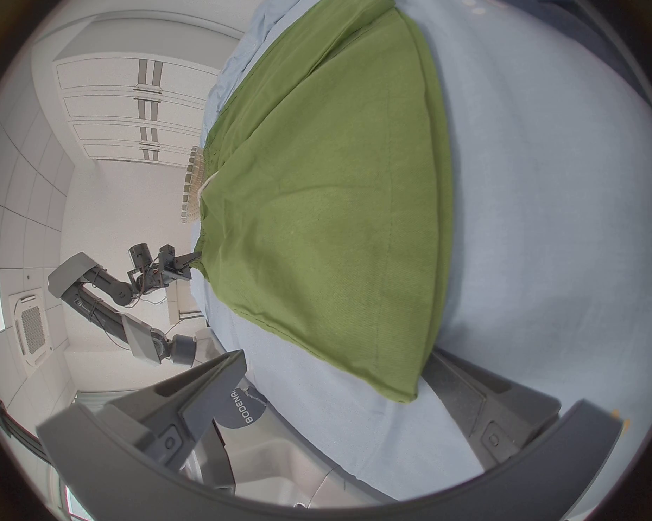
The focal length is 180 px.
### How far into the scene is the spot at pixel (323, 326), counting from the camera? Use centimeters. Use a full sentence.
The range from the camera to the spot at pixel (323, 326) is 10.5 centimeters.

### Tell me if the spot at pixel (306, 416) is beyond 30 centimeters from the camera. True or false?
False

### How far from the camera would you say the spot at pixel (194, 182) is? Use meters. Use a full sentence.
The spot at pixel (194, 182) has a depth from the camera of 0.422 meters.

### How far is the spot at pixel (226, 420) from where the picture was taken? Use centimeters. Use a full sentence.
In camera coordinates, the spot at pixel (226, 420) has a depth of 16.4 centimeters.

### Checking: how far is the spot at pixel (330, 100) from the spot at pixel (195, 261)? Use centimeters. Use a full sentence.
The vector from the spot at pixel (330, 100) to the spot at pixel (195, 261) has a length of 43.0 centimeters.

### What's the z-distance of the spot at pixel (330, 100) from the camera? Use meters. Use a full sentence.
The depth of the spot at pixel (330, 100) is 0.102 meters.

